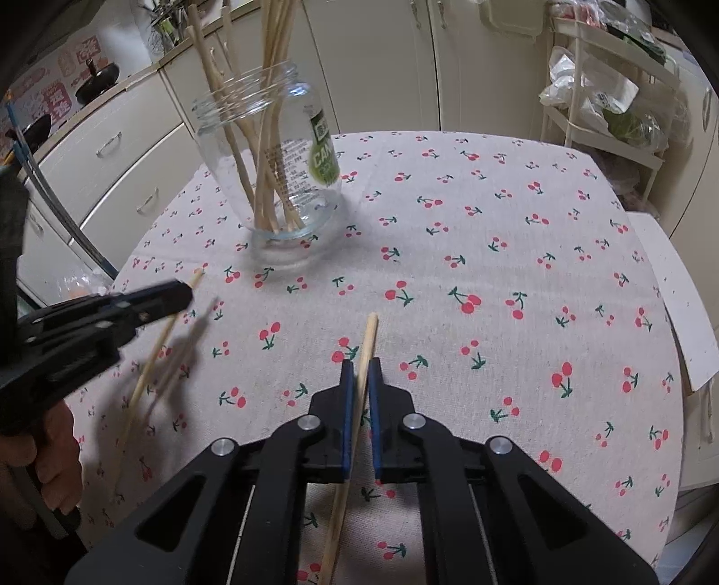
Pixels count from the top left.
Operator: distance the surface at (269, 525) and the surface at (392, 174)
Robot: 0.235 m
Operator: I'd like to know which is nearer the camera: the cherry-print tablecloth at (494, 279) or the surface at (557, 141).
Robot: the cherry-print tablecloth at (494, 279)
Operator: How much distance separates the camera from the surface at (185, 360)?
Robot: 0.152 m
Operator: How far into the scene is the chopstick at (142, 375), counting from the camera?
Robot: 0.147 m
